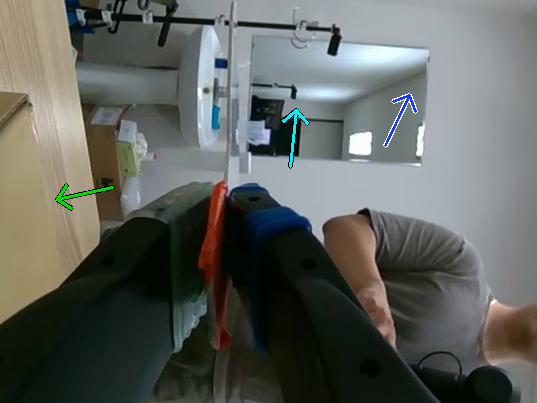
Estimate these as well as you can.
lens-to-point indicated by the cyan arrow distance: 2.71 m
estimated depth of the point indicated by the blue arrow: 2.57 m
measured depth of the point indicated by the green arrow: 0.51 m
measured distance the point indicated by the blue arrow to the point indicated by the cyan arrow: 0.58 m
